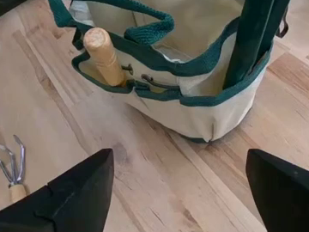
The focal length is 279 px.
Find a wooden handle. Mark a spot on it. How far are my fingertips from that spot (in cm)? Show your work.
Where the fingertips would meet: at (185, 157), depth ≈ 10.9 cm
Wooden handle: at (104, 54), depth ≈ 20.0 cm
Forward = object depth - fingertip depth = 20.0 - 10.9 = 9.1 cm
Right of the fingertips ≈ -5.0 cm
Down from the fingertips ≈ -5.9 cm
Straight-line distance = √(forward² + right² + down²) = √(9.1² + (-5.0)² + (-5.9)²) = 11.9 cm
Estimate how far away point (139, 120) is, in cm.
34.4
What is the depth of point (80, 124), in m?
0.364
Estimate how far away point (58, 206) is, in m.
0.062
